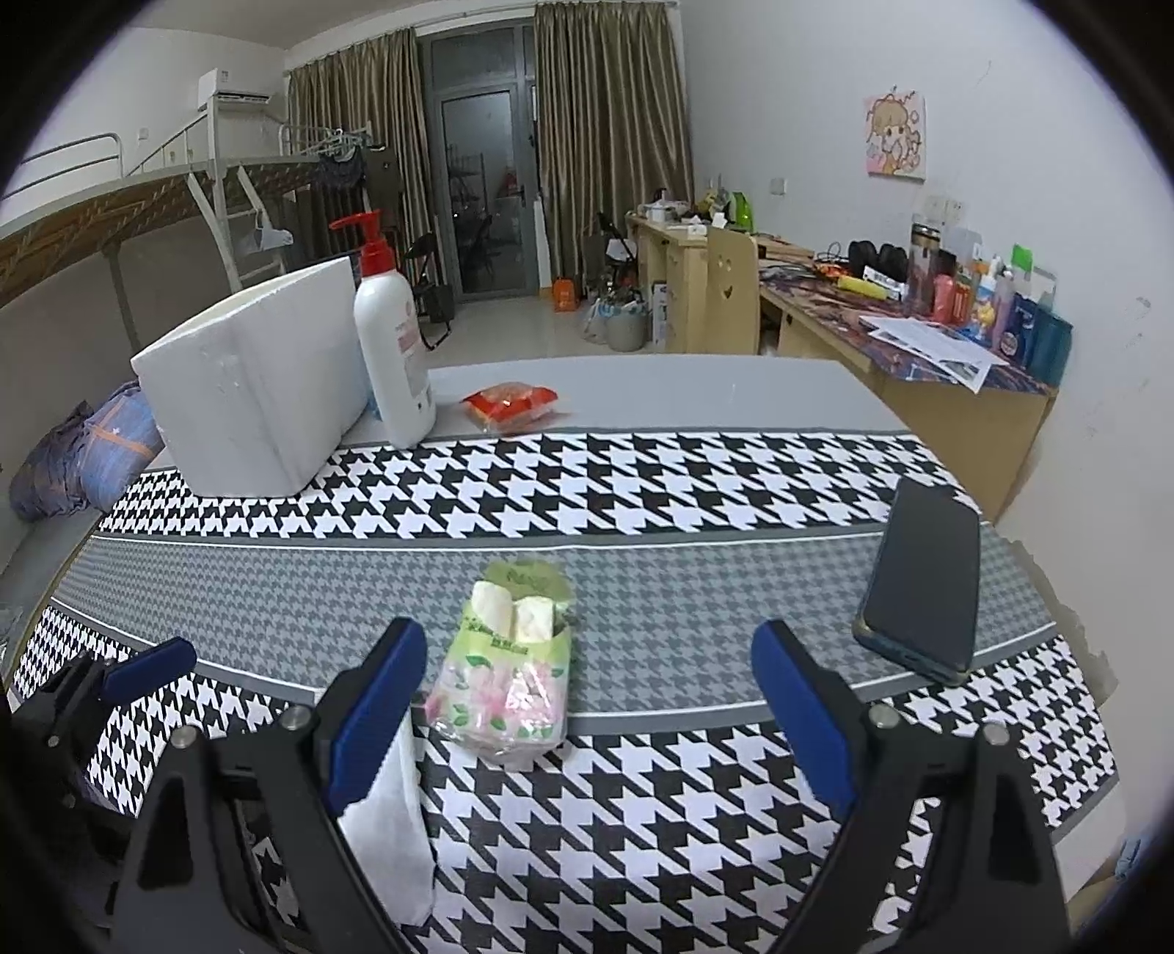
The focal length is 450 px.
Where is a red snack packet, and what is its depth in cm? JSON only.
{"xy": [503, 409], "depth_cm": 35.2}
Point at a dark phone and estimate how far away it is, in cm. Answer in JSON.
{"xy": [919, 607], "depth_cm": 19.0}
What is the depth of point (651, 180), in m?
2.910
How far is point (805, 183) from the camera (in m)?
1.377
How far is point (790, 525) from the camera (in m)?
0.267
